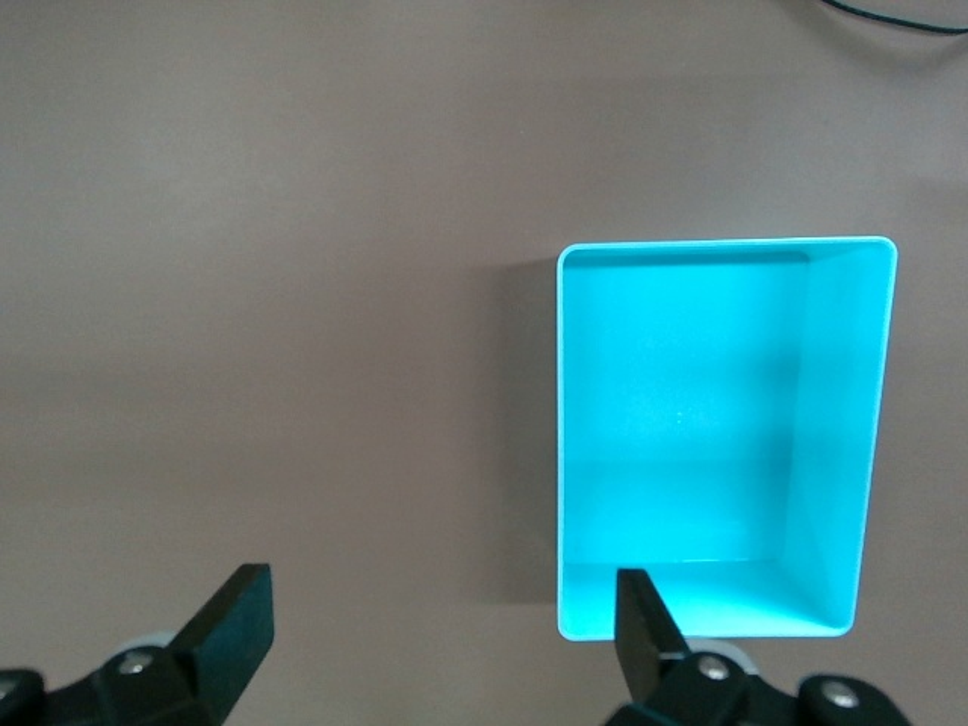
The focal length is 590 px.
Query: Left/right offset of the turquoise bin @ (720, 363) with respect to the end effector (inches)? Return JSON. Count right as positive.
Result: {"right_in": 8.9}
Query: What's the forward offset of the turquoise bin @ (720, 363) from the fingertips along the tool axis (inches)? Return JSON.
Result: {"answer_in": 14.5}
